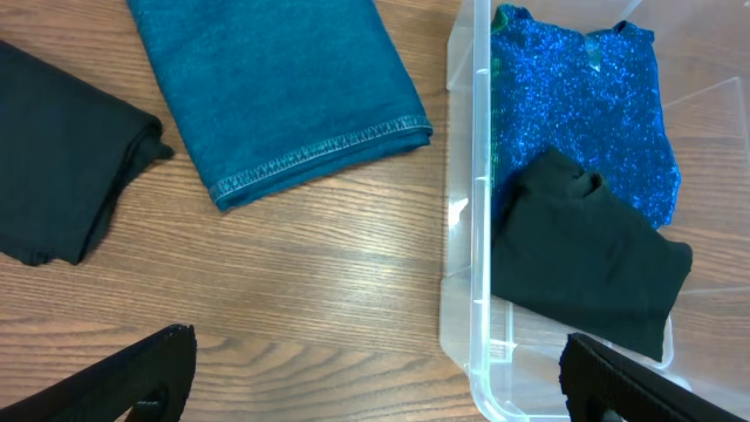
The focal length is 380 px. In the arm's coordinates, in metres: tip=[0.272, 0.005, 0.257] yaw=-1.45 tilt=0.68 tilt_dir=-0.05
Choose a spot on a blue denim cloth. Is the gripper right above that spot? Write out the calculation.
Blue denim cloth: pixel (285, 82)
Spot straight below the gripper: (334, 308)
Error right in the image ≈ -0.052 m
Error up in the image ≈ 0.194 m
Image right, in the arm's axes = (cos(yaw), sin(yaw)) = (cos(-1.45), sin(-1.45)) = (0.121, -0.993)
Image up, in the arm's axes = (-sin(yaw), cos(yaw)) = (0.993, 0.121)
Move = error right × image right + error up × image up = -0.052 × (0.121, -0.993) + 0.194 × (0.993, 0.121) = (0.186, 0.075) m
Goal = tip + move = (0.272, 0.005) + (0.186, 0.075) = (0.458, 0.080) m
Length of the move = √(0.186² + 0.075²) = 0.201 m
Lined up (within 0.02 m)? 0.201 ≥ 0.02, so no
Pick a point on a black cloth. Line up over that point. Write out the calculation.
Black cloth: pixel (82, 144)
Spot straight below the gripper: (334, 308)
Error right in the image ≈ -0.215 m
Error up in the image ≈ 0.131 m
Image right, in the arm's axes = (cos(yaw), sin(yaw)) = (cos(-1.45), sin(-1.45)) = (0.121, -0.993)
Image up, in the arm's axes = (-sin(yaw), cos(yaw)) = (0.993, 0.121)
Move = error right × image right + error up × image up = -0.215 × (0.121, -0.993) + 0.131 × (0.993, 0.121) = (0.104, 0.229) m
Goal = tip + move = (0.272, 0.005) + (0.104, 0.229) = (0.376, 0.234) m
Length of the move = √(0.104² + 0.229²) = 0.252 m
Lined up to begin with (within 0.02 m)? 0.252 ≥ 0.02, so no
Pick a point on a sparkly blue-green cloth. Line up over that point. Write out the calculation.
Sparkly blue-green cloth: pixel (577, 103)
Spot straight below the gripper: (334, 308)
Error right in the image ≈ 0.243 m
Error up in the image ≈ 0.209 m
Image right, in the arm's axes = (cos(yaw), sin(yaw)) = (cos(-1.45), sin(-1.45)) = (0.121, -0.993)
Image up, in the arm's axes = (-sin(yaw), cos(yaw)) = (0.993, 0.121)
Move = error right × image right + error up × image up = 0.243 × (0.121, -0.993) + 0.209 × (0.993, 0.121) = (0.237, -0.216) m
Goal = tip + move = (0.272, 0.005) + (0.237, -0.216) = (0.509, -0.211) m
Length of the move = √(0.237² + (-0.216)²) = 0.321 m
Lined up to begin with (within 0.02 m)? 0.321 ≥ 0.02, so no
